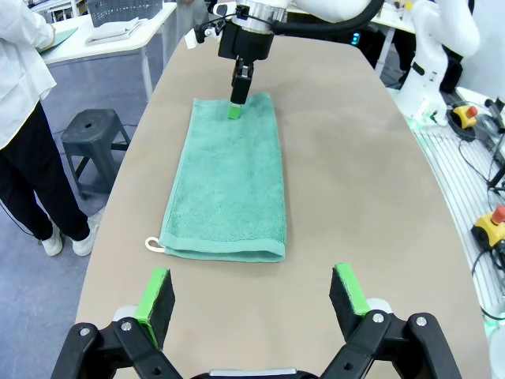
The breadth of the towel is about 17.1 cm.
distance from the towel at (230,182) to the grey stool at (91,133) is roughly 108.4 cm
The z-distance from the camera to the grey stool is 120.4 cm.
